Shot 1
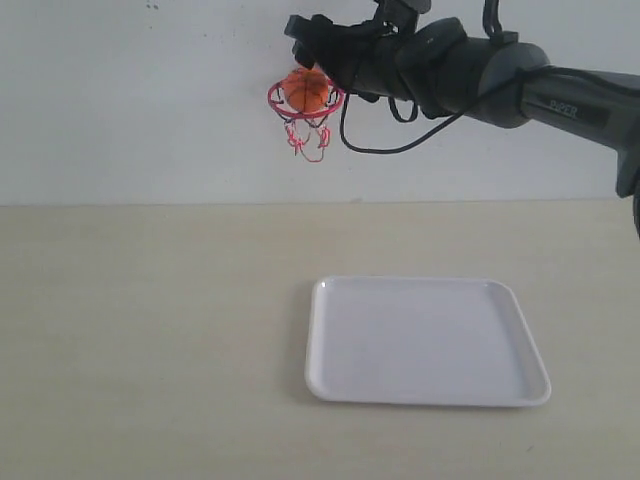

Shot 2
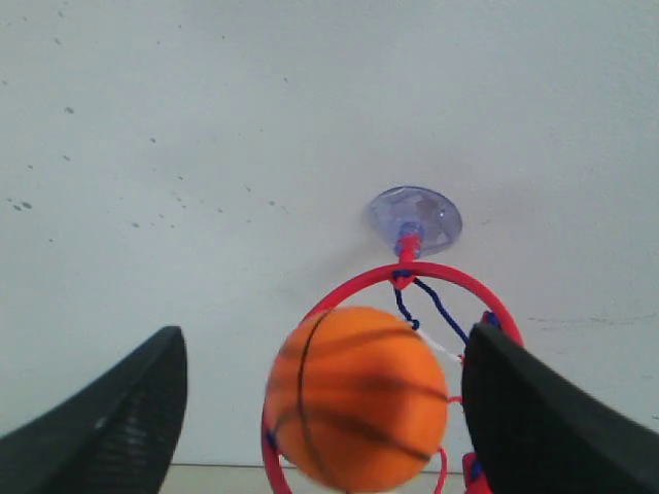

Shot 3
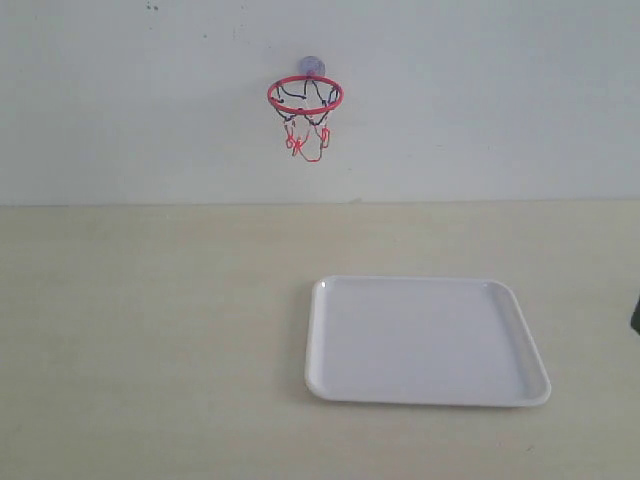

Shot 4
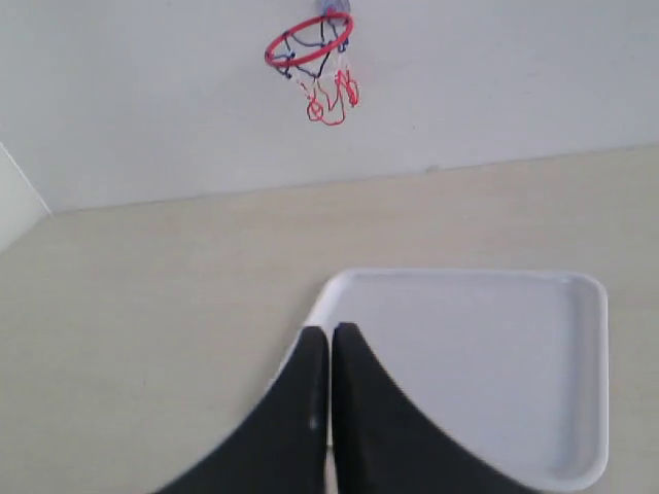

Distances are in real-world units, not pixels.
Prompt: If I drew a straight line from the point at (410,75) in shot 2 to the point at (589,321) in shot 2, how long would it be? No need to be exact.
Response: 14 cm.

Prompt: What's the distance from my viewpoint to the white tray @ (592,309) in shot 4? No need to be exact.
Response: 41 cm.

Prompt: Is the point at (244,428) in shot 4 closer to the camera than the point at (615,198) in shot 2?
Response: Yes.

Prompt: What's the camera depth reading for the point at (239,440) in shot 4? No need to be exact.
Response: 7 cm.

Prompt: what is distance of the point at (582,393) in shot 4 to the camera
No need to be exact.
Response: 36 cm.

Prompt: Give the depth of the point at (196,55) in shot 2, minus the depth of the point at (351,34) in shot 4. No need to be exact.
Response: -40 cm.

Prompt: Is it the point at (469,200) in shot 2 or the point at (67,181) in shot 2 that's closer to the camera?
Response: The point at (469,200) in shot 2.

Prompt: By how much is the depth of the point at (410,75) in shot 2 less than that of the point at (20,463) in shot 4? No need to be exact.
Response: 31 cm.

